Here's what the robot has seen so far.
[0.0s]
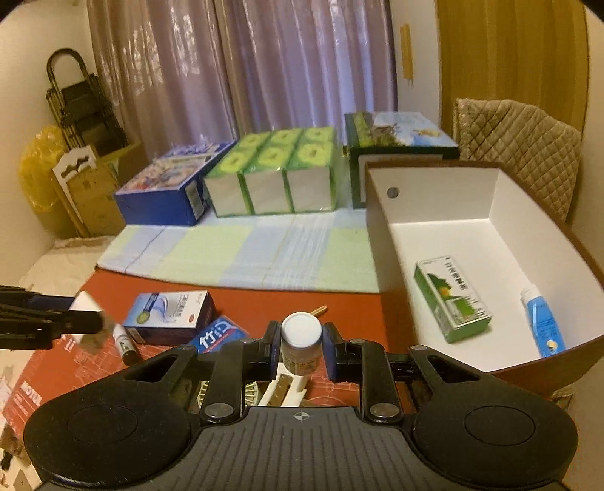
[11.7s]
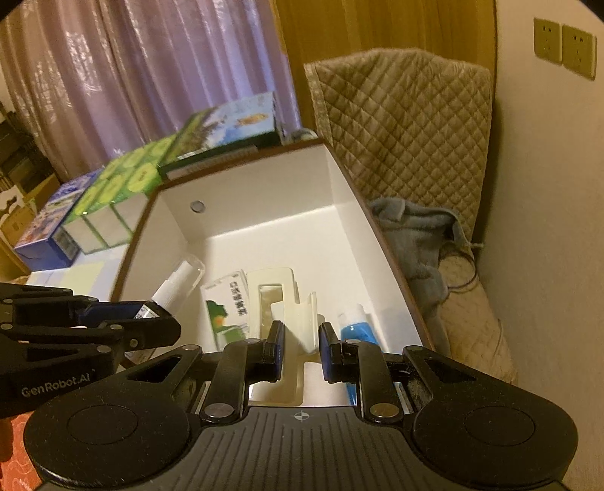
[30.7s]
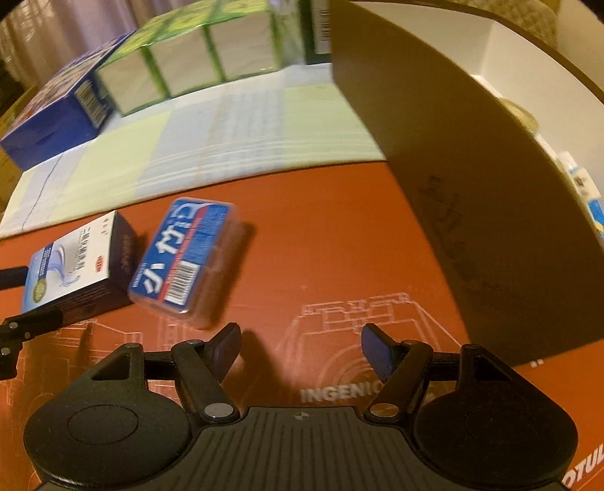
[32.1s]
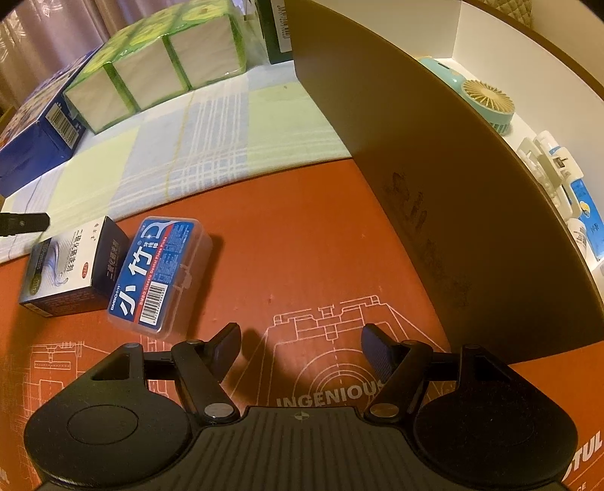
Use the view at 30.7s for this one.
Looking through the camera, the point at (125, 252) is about 0.183 metres away.
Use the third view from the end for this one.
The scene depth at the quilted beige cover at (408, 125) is 0.512 metres.
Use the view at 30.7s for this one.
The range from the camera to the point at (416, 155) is 0.167 metres.
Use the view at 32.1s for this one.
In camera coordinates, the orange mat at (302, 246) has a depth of 0.193 metres.
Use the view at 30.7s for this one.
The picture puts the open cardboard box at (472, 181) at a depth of 0.117 metres.
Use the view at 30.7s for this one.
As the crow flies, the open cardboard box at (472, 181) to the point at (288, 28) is 0.316 metres.
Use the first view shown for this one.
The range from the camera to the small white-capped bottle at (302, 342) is 0.125 metres.
